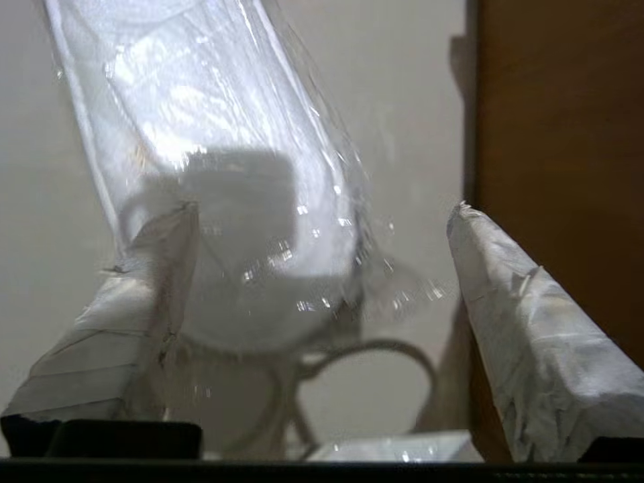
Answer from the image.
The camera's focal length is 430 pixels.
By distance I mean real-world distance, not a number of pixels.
How far is the spot at pixel (281, 424) away from the spot at pixel (320, 165)?
13.4 centimeters.

What is the depth value of the spot at pixel (578, 181)?
16.0 centimeters.

Give me the depth of the spot at pixel (393, 111).
20.8 centimeters.

So how far away from us is the spot at pixel (632, 307) in this picture?
14.2 centimeters.

Give the depth of the spot at pixel (93, 199) relative to the camera.
19.4 centimeters.

Is the distance from the camera to the spot at pixel (150, 92) smaller than the distance from the camera to the spot at pixel (281, 424)?
Yes.

